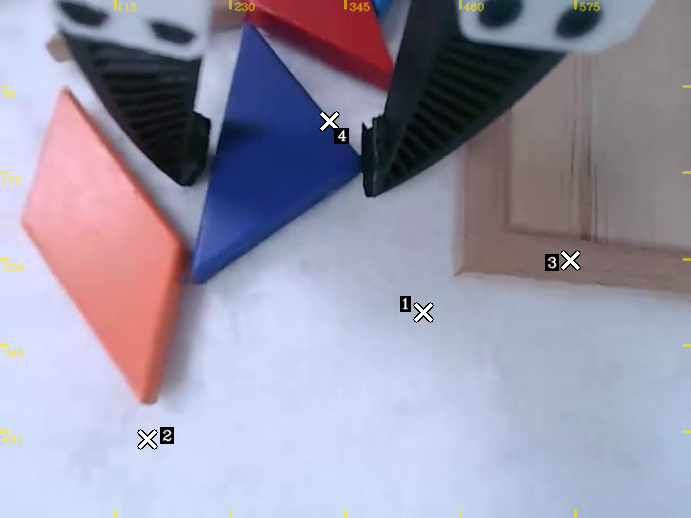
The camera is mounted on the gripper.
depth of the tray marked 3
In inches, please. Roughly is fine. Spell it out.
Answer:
Five inches.
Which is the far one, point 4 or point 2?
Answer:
Point 4.
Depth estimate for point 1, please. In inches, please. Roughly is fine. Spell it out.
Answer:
Four inches.
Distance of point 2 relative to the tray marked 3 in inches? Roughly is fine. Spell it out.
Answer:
Four inches.
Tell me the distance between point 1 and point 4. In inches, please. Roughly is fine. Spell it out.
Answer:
Two inches.
